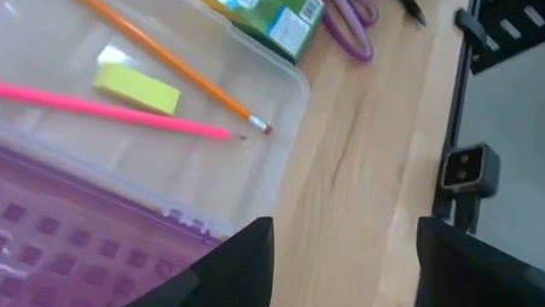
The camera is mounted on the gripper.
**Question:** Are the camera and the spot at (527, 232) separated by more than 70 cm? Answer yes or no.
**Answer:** Yes

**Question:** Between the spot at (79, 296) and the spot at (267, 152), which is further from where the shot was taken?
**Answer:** The spot at (267, 152)

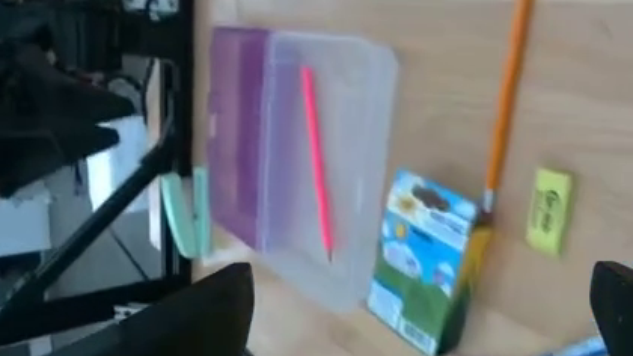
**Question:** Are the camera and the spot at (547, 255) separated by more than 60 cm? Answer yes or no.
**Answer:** No

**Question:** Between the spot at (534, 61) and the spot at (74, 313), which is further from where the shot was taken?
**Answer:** The spot at (74, 313)

